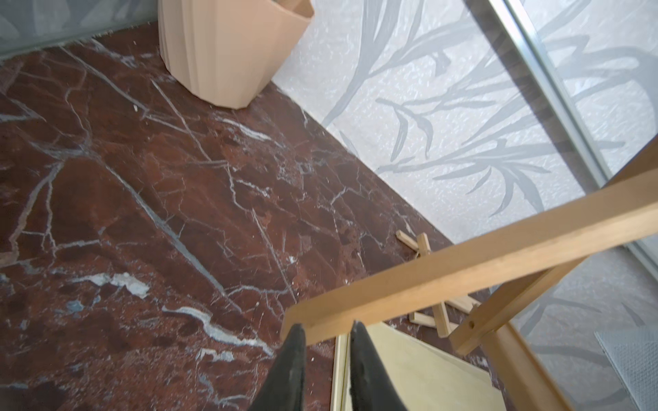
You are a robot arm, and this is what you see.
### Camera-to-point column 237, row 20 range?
approximately 276 millimeters

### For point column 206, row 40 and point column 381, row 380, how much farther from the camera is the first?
approximately 230 millimeters

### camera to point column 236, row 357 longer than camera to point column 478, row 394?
no

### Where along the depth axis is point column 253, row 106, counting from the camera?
approximately 451 millimeters

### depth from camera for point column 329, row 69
approximately 536 millimeters

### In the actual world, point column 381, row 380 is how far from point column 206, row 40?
approximately 376 millimeters

